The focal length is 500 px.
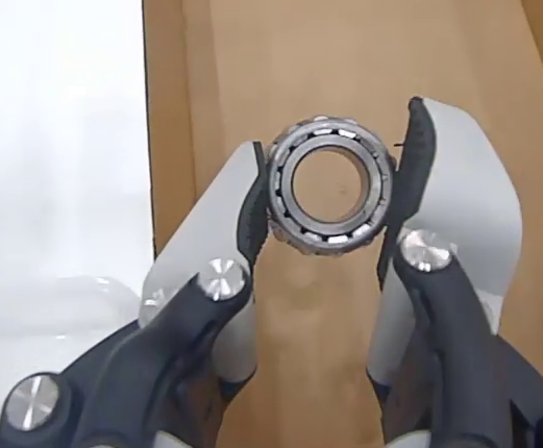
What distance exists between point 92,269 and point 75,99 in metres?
0.098

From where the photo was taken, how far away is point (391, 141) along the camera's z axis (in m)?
0.256

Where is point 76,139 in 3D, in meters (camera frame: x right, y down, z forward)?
(-0.110, -0.047, 0.282)

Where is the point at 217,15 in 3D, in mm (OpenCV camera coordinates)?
(-34, -121, 281)

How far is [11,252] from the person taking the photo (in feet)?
0.895

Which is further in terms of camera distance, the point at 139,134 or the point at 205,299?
the point at 139,134

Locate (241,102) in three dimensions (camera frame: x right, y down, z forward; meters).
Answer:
(-0.018, -0.065, 0.269)

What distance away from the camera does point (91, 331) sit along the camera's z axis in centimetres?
25.9

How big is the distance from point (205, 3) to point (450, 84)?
0.149 metres

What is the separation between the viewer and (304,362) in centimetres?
24.2

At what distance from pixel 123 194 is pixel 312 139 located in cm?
17.3

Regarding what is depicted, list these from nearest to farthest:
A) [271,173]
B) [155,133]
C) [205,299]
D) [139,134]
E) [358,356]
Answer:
[205,299] < [271,173] < [155,133] < [358,356] < [139,134]

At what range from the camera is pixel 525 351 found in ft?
0.763

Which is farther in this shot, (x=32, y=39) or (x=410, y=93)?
(x=32, y=39)

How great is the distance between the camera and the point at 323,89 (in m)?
0.266

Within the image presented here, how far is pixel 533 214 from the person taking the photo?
24.3 centimetres

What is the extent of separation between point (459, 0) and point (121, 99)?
203 mm

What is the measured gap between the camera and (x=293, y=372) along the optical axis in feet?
0.793

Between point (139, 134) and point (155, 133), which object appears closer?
point (155, 133)

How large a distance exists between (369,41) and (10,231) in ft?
0.717

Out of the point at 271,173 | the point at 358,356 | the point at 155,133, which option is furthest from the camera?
the point at 358,356

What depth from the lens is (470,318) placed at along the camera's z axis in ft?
0.262
